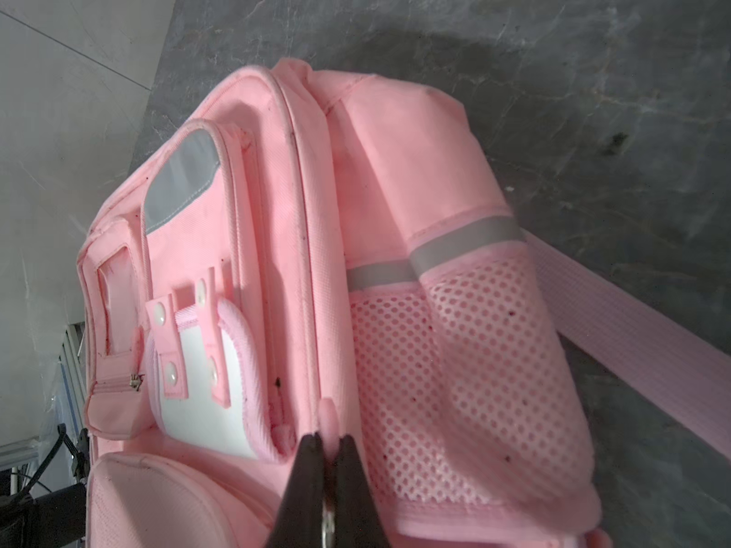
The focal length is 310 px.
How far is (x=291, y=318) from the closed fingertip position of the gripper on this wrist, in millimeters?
42

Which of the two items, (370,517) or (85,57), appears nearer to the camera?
(370,517)

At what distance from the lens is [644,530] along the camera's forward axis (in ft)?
0.41

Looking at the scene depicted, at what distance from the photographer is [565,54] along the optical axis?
0.486 ft

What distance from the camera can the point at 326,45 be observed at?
223 mm

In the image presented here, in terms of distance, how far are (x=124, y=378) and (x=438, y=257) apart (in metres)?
0.25

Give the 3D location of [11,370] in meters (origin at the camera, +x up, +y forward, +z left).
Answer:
(-0.171, 0.500, 0.670)

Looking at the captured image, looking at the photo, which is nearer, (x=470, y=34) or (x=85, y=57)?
(x=470, y=34)

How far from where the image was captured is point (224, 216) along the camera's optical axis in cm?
12.8

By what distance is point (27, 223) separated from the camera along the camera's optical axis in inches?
16.50

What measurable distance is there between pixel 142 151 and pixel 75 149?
142 millimetres

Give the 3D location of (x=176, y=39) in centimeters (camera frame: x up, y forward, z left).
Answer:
(27.5, 35.7, 23.7)

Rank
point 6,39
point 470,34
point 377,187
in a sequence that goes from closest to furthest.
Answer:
point 377,187 → point 470,34 → point 6,39

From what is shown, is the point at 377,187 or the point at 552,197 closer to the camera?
the point at 377,187

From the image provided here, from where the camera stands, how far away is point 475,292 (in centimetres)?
10.4

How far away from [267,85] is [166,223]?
0.314ft

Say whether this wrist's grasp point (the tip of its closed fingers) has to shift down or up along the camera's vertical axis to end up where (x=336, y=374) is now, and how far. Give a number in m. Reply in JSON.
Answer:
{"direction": "up", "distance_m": 0.021}

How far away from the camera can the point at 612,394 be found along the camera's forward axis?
0.433 feet

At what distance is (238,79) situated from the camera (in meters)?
0.14

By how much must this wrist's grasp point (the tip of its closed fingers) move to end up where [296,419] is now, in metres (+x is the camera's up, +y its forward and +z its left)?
(0.001, 0.015, 0.012)

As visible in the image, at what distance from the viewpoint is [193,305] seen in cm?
14.7

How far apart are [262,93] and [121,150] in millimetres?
507

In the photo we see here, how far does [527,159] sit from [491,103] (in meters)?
0.03

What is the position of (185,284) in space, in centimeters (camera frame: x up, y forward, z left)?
(-0.5, 15.3, 9.6)

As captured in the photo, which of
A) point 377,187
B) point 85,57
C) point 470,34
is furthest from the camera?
point 85,57

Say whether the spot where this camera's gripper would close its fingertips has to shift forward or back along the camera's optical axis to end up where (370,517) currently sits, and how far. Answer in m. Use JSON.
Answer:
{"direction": "back", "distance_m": 0.030}

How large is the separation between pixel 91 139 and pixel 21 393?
50.8cm
